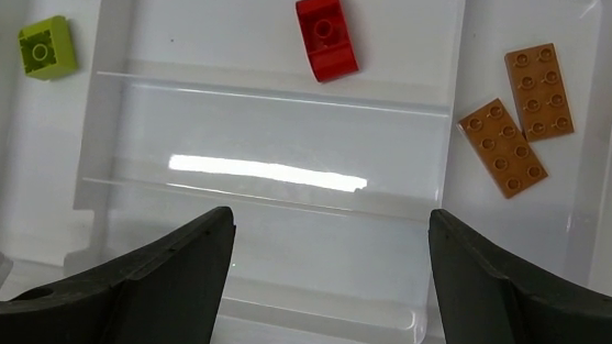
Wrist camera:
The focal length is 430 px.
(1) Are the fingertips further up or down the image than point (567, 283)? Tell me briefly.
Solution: The fingertips are further up in the image.
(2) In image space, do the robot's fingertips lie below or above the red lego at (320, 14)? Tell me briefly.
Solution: The robot's fingertips appear below the red lego at (320, 14) in the picture.
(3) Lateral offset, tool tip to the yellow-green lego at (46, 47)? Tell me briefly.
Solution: Probably 23.4 cm left.
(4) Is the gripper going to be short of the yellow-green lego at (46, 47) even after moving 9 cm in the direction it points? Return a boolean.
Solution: True
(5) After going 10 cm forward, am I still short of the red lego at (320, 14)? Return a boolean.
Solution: True
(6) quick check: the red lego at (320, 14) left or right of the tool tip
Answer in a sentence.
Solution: It's left for the red lego at (320, 14).
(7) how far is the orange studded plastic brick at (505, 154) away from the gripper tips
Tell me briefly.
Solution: Close to 18.6 cm.
